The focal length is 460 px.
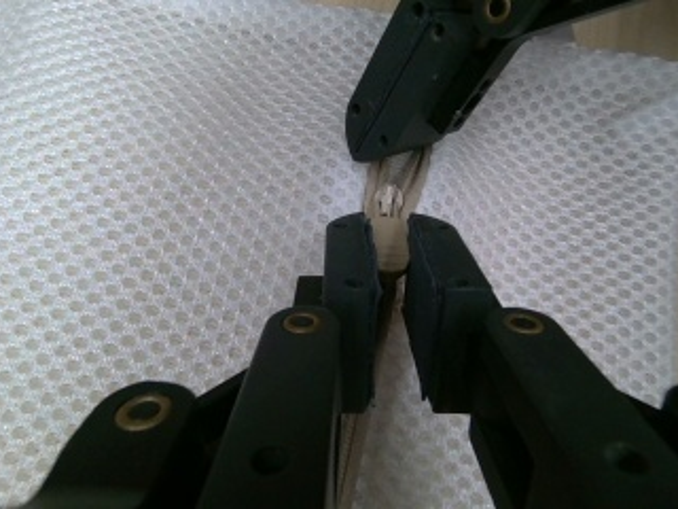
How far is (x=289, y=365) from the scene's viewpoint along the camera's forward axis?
5.9cm

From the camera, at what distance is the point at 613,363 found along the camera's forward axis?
116mm

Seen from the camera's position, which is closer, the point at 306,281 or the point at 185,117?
the point at 306,281

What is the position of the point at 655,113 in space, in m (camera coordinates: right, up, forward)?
(0.095, 0.042, 0.133)

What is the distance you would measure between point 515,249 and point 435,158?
0.111ft

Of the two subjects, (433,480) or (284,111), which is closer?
(433,480)

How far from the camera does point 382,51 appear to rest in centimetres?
10.0

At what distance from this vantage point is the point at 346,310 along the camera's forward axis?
7.1cm

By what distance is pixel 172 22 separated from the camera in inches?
5.43

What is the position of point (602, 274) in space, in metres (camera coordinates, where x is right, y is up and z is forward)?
(0.072, -0.005, 0.122)

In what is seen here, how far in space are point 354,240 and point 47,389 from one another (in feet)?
0.269

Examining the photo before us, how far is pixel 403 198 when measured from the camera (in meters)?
0.119

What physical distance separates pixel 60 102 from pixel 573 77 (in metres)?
0.147

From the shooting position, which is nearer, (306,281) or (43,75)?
(306,281)

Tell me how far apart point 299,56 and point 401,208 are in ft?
0.195

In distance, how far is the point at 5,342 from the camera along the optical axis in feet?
0.365

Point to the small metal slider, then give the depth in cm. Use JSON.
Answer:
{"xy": [390, 202], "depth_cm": 11.2}

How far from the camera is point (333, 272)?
76 mm
